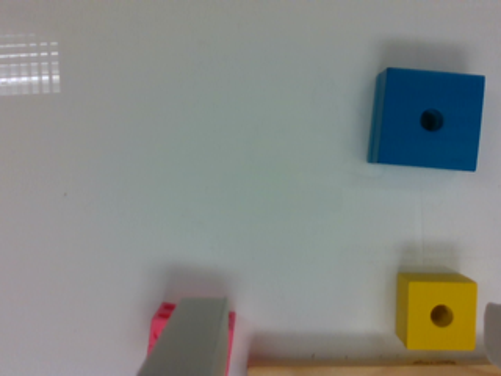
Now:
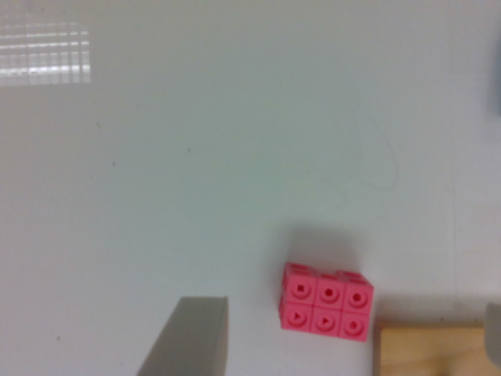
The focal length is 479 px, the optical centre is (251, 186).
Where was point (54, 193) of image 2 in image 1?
out of view
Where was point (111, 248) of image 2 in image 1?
out of view
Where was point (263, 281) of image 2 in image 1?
[139, 320]
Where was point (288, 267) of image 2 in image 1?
[160, 308]
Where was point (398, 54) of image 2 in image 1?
[267, 98]
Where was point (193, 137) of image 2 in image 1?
[67, 179]
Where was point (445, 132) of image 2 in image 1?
[313, 174]
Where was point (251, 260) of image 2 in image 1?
[127, 300]
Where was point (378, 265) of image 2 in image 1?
[251, 303]
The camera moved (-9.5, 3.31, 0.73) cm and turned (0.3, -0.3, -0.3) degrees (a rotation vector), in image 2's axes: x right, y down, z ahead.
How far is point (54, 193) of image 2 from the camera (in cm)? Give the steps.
Same point in image 1: out of view, so can't triangulate
Depth ≈ 36.7 cm
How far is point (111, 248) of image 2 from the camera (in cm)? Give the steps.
Same point in image 1: out of view, so can't triangulate
Depth ≈ 36.8 cm
